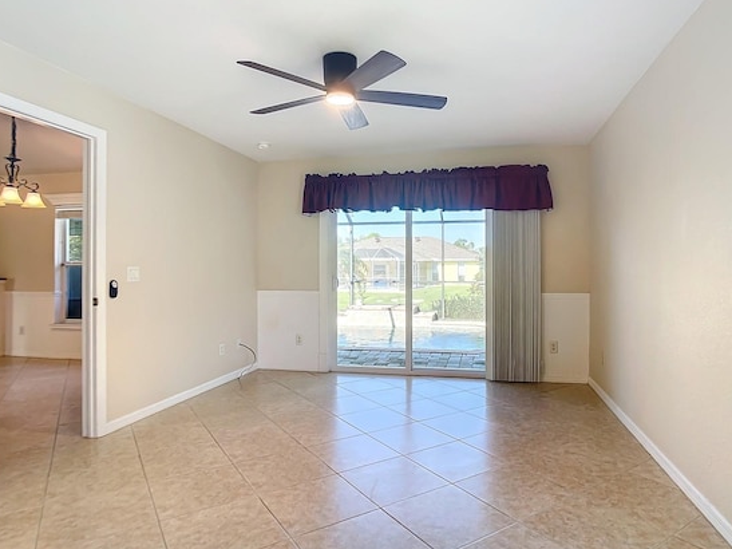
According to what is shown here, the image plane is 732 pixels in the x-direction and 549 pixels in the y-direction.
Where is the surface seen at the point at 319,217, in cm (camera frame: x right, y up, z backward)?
(-51, 64, -498)

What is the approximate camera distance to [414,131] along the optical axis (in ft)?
13.1

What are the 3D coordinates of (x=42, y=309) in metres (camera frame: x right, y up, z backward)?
(-4.08, -0.44, -5.87)

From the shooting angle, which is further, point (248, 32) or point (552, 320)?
point (552, 320)

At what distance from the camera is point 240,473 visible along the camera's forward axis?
2.62 m

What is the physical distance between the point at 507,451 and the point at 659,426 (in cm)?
90

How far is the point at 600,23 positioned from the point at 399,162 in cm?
273

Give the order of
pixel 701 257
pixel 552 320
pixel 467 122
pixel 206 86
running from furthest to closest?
pixel 552 320
pixel 467 122
pixel 206 86
pixel 701 257

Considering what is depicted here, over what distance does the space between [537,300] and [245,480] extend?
10.3 feet

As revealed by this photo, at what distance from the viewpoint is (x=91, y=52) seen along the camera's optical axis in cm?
261

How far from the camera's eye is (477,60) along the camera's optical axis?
8.48 ft

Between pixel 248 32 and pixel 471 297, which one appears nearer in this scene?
pixel 248 32

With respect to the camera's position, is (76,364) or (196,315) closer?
(196,315)

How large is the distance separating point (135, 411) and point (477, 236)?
3.45 metres

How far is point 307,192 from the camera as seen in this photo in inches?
192

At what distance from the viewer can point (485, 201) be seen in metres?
4.38

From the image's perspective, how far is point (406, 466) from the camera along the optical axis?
2640 millimetres

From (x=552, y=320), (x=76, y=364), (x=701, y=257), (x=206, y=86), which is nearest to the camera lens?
(x=701, y=257)

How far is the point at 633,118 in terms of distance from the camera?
2.90m

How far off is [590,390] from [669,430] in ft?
5.73

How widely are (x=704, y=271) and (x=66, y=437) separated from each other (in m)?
3.99

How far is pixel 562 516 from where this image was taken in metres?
2.07

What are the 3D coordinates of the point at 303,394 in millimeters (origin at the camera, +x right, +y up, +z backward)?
(-568, -1096, -4158)
